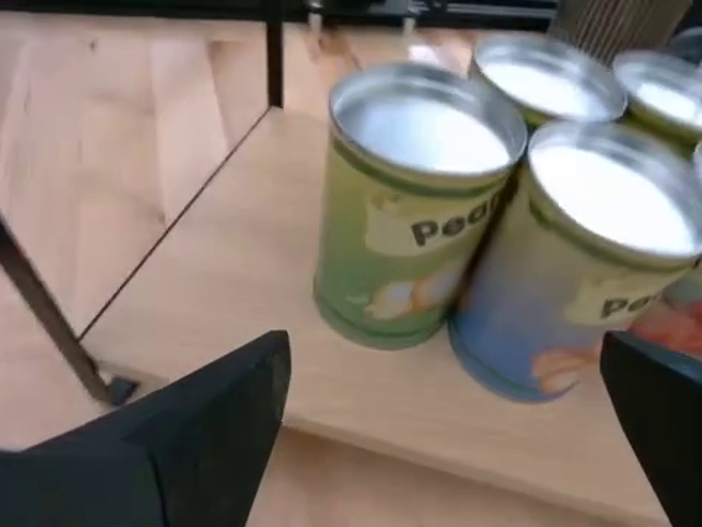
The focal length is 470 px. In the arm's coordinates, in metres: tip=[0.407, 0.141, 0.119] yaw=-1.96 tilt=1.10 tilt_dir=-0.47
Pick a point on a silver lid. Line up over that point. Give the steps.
Silver lid: at (430, 122)
Going straight down, the gripper lands at: (380, 509)
Error right in the picture: about -0.004 m
Error up in the picture: about 0.085 m
Picture right, in the arm's axes = (cos(yaw), sin(yaw)) = (cos(-1.96), sin(-1.96)) = (-0.379, -0.925)
Picture up, in the arm's axes = (-sin(yaw), cos(yaw)) = (0.925, -0.379)
Move = error right * picture right + error up * picture up = -0.004 * (-0.379, -0.925) + 0.085 * (0.925, -0.379) = (0.080, -0.029) m
New position = tip + move = (0.407, 0.141) + (0.080, -0.029) = (0.487, 0.112) m
Length of the move = sqrt(0.080^2 + (-0.029)^2) = 0.085 m
Lined up before moving (within 0.02 m)? 0.085 >= 0.02, so no
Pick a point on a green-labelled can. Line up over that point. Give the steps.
Green-labelled can: at (691, 107)
Going straight down, the gripper lands at: (380, 509)
Error right in the picture: about 0.119 m
Error up in the picture: about 0.137 m
Picture right, in the arm's axes = (cos(yaw), sin(yaw)) = (cos(-1.96), sin(-1.96)) = (-0.379, -0.925)
Picture up, in the arm's axes = (-sin(yaw), cos(yaw)) = (0.925, -0.379)
Move = error right * picture right + error up * picture up = 0.119 * (-0.379, -0.925) + 0.137 * (0.925, -0.379) = (0.082, -0.162) m
New position = tip + move = (0.407, 0.141) + (0.082, -0.162) = (0.489, -0.021) m
Length of the move = sqrt(0.082^2 + (-0.162)^2) = 0.182 m
Lined up before moving (within 0.02 m)? 0.182 >= 0.02, so no
